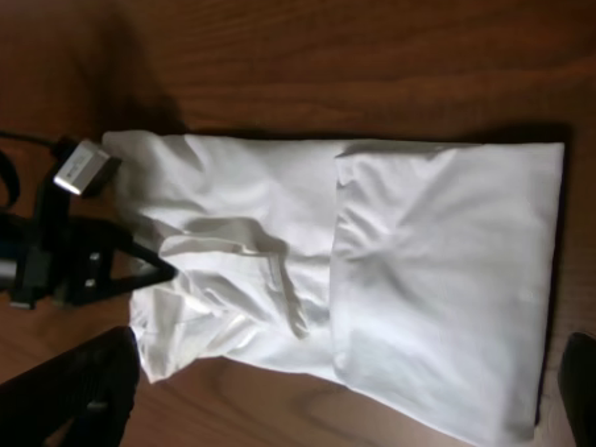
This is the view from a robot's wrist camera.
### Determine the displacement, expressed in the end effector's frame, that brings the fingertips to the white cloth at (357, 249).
You'd move 0.5cm right, 7.8cm down and 18.6cm forward.

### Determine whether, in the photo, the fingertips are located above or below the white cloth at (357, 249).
The fingertips appear below the white cloth at (357, 249) in the photo.

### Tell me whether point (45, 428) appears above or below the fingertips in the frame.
In the frame, point (45, 428) is below the fingertips.

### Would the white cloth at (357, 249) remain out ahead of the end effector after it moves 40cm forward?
No

